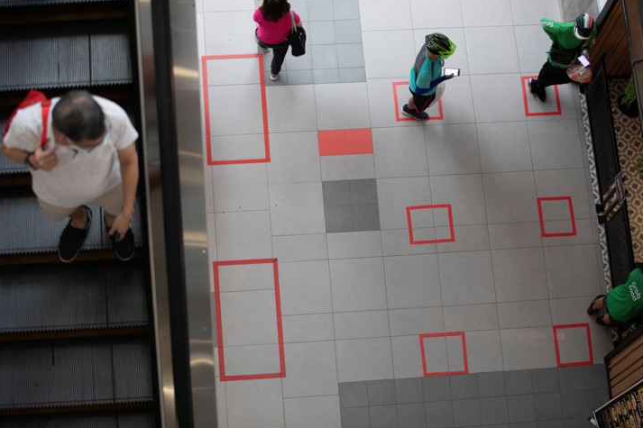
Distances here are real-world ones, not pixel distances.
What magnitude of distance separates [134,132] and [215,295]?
3.61m

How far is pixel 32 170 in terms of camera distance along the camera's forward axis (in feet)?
10.8

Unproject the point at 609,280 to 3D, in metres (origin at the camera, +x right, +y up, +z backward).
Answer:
(2.73, -0.63, -6.91)

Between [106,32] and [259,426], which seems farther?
[259,426]

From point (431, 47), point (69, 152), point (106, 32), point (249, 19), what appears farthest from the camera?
point (249, 19)

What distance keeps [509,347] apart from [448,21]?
329 cm

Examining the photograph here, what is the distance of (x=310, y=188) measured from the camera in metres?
6.94

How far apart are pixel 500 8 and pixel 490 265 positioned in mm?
2650

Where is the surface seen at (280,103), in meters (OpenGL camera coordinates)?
(-0.40, 1.08, -7.07)

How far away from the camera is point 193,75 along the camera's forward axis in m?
3.96

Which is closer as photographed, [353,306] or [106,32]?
[106,32]

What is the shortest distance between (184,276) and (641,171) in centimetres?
492

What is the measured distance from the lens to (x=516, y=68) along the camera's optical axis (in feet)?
23.9

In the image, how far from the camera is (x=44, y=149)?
10.3 ft

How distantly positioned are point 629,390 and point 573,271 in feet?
5.41

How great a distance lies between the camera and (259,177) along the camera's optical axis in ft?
22.8

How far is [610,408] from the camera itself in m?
5.85

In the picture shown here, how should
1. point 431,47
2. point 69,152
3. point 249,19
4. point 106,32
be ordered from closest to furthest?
1. point 69,152
2. point 106,32
3. point 431,47
4. point 249,19

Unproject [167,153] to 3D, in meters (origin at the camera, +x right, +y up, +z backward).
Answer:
(-0.76, 0.30, -3.56)

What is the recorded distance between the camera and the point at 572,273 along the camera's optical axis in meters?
6.93

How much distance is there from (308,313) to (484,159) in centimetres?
228

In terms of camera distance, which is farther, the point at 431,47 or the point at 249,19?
the point at 249,19

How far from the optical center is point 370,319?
674 centimetres
